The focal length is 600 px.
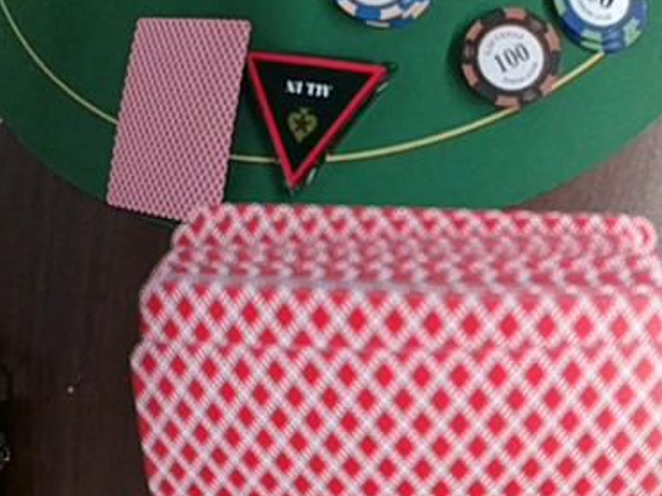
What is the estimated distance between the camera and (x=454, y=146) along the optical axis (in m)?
0.24

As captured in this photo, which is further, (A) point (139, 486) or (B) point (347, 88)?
(A) point (139, 486)

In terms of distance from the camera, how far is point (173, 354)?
6.4 cm

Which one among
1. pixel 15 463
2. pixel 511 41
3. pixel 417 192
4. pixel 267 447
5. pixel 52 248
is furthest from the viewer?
pixel 15 463

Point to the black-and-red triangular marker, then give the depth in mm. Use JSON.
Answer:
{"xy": [312, 111], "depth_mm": 236}

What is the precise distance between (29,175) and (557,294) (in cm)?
28.9

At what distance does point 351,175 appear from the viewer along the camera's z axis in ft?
0.81

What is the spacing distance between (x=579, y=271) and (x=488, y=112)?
185mm

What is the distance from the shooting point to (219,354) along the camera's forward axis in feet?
0.21

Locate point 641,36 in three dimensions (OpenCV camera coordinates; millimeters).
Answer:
(129, -88, 216)

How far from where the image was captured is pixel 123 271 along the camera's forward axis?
27.4cm

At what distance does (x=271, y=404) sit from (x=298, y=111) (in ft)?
0.62

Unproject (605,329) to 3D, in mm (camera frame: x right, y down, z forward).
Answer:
(27, 9, 55)

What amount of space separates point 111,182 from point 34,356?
0.11m

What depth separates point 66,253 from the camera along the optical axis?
0.28 metres

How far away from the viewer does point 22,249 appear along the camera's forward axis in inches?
11.24

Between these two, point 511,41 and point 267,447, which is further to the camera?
point 511,41

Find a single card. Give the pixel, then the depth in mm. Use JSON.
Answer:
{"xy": [178, 114], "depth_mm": 253}

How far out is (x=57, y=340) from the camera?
28.6cm
